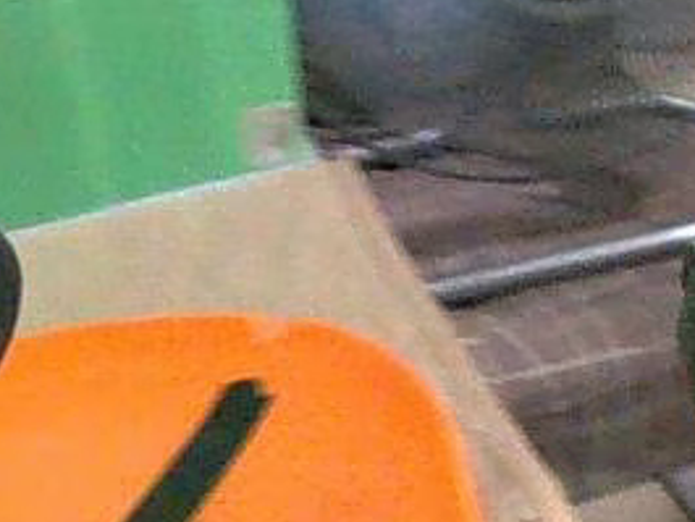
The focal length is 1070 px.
- Find the depth of pixel (x=268, y=276). (in centimetres) A rough figure will do.
- approximately 39cm
- Which sits in front relative to the camera, pixel (x=45, y=247) or pixel (x=371, y=51)?
- pixel (x=45, y=247)
- pixel (x=98, y=274) or pixel (x=478, y=460) nearer to camera
- pixel (x=478, y=460)
- Pixel (x=326, y=300): less than 20cm from camera?
- no
- what is distance between pixel (x=98, y=274) and pixel (x=268, y=276)
(in centimetres) A rough figure will do.
- approximately 7cm
- What is the distance between the camera and pixel (x=205, y=481)? (in centimetres) A rough figure will do.
- approximately 31cm
- I want to know how far pixel (x=326, y=300) is from pixel (x=205, y=481). (in centimetres) A rough figure will do.
- approximately 9cm
- Q: distance between pixel (x=478, y=460) and pixel (x=371, y=51)? (in centimetres) A rough figure will do.
- approximately 49cm
